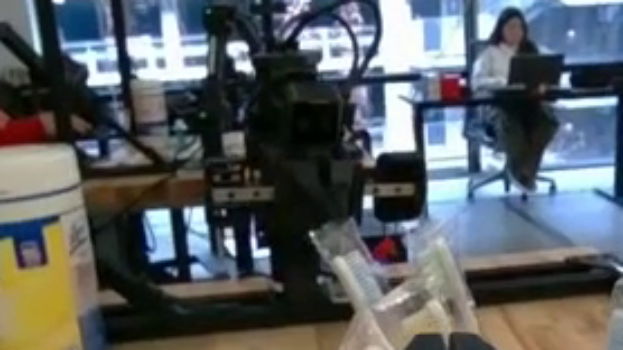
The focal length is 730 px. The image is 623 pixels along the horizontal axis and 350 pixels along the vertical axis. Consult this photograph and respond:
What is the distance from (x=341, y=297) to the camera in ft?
2.528

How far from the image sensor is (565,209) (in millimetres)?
4066

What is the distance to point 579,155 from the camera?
15.004 ft

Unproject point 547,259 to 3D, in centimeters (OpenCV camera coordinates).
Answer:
(28.3, 10.0, 84.0)

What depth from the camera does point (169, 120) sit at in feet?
8.315

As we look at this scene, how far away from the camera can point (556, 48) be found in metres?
4.767

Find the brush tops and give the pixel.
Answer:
[393, 308]

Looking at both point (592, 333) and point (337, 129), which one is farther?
point (592, 333)

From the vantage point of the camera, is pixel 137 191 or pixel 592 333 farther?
pixel 137 191

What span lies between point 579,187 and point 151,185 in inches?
136.11

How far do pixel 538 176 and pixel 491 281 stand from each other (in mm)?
3862

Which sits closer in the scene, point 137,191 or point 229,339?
point 229,339

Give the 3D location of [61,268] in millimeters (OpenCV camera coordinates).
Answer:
(-209, 80, 635)

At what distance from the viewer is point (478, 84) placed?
4.262m

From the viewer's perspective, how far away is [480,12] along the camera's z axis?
15.572ft

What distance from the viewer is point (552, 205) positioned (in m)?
4.142

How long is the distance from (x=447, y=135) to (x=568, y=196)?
33.16 inches

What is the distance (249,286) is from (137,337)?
0.150m
